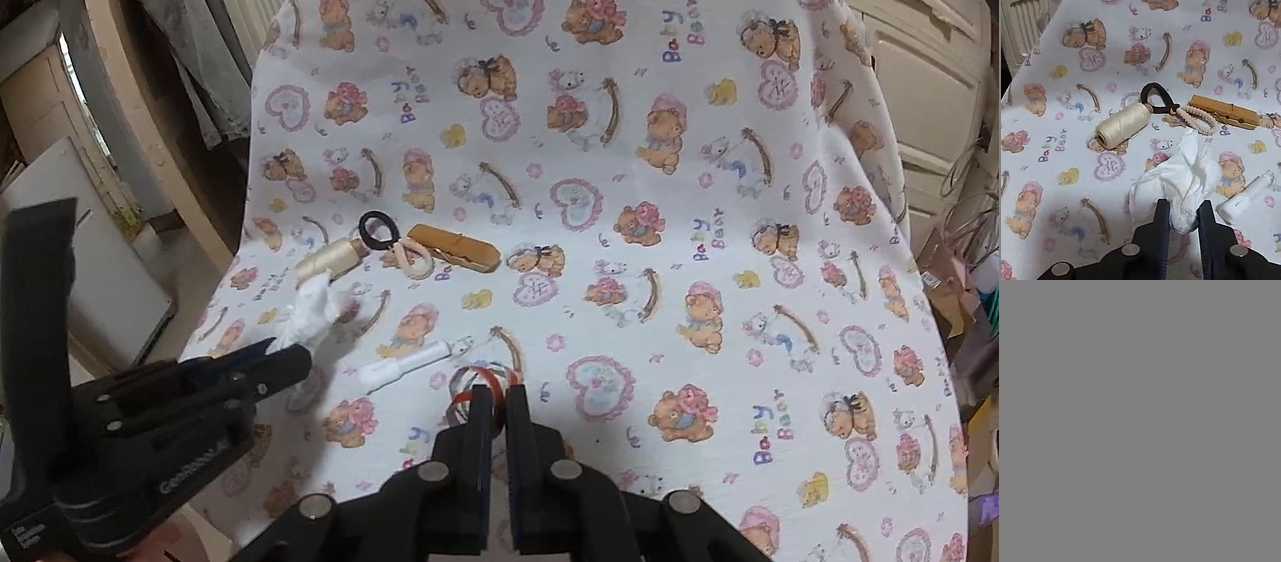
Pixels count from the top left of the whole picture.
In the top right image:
What is the Euclidean distance between the bear-print cloth at column 1257, row 10 and the small white tube at column 1244, row 198? Measure in centimetres. Digits only.

16.6

In this photo, does the crumpled white tissue at column 1182, row 181 lie less than 9 cm from the point the shot was taken from? Write 1 for yes and 0 for no.

0

Tell me the distance from the camera to the small white tube at column 1244, row 198. Measure in centimetres. Digits only.

15.1

I want to know how far the wooden clothespin at column 1225, row 116 is from the camera. Measure in centimetres. Digits only.

20.7

